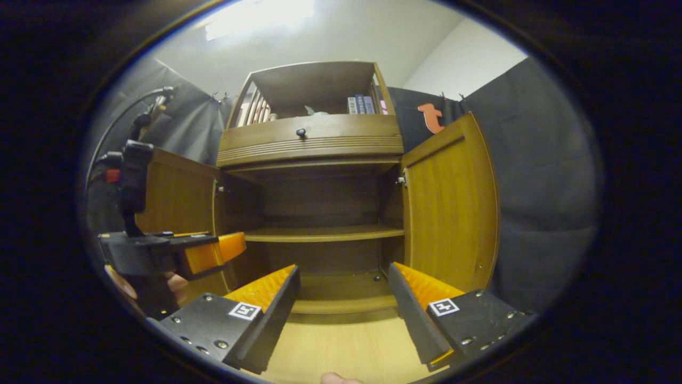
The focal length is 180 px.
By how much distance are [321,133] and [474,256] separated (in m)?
0.461

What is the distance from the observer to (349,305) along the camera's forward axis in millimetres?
461

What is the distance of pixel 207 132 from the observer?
0.718 meters

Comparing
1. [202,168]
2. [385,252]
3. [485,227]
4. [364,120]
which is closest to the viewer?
[485,227]

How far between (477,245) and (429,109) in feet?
3.641

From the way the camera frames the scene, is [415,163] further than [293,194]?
No

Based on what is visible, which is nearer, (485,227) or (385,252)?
(485,227)

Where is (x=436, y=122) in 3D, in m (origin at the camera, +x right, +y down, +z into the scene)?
(0.611, -0.539, 0.891)

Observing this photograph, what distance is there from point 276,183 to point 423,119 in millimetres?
949

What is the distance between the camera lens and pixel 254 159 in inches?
16.23

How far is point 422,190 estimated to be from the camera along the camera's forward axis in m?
0.349

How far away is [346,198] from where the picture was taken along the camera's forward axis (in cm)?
76.1

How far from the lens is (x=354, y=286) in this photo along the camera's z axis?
61.3 centimetres

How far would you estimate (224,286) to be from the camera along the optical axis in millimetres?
351

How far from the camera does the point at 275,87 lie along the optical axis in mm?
675

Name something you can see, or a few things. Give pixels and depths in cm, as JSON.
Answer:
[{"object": "wooden shoe cabinet", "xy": [311, 144], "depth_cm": 42.6}]

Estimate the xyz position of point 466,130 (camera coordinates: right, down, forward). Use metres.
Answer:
(0.184, -0.109, 0.187)

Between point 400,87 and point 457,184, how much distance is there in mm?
2693
